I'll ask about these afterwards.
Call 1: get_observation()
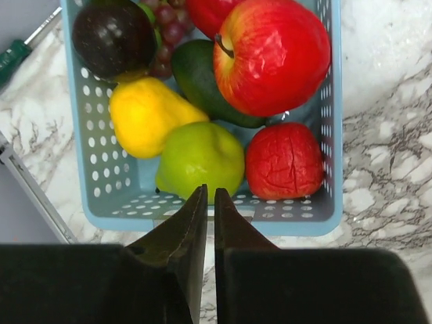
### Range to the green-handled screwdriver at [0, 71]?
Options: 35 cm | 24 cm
35 cm

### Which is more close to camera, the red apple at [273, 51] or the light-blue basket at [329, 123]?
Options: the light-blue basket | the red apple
the red apple

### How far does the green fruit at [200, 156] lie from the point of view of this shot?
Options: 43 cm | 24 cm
24 cm

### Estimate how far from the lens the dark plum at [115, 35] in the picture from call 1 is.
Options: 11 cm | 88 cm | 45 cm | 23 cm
23 cm

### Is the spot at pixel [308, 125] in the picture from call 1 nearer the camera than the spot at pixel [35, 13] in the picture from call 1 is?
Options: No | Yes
Yes

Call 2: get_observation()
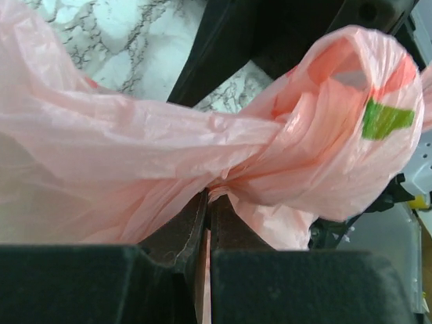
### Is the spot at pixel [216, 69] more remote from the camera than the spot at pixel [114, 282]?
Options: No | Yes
Yes

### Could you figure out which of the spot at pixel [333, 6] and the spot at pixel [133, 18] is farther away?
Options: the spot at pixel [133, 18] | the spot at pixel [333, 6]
the spot at pixel [133, 18]

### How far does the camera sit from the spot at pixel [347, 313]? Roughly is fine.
3 cm

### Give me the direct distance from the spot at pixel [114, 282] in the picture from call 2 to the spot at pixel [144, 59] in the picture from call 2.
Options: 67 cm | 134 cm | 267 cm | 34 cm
34 cm

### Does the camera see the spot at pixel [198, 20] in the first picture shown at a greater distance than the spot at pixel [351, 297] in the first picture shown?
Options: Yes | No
Yes

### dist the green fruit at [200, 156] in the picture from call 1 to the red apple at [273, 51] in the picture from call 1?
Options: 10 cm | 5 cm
10 cm

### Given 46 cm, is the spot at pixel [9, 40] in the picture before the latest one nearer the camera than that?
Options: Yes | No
Yes

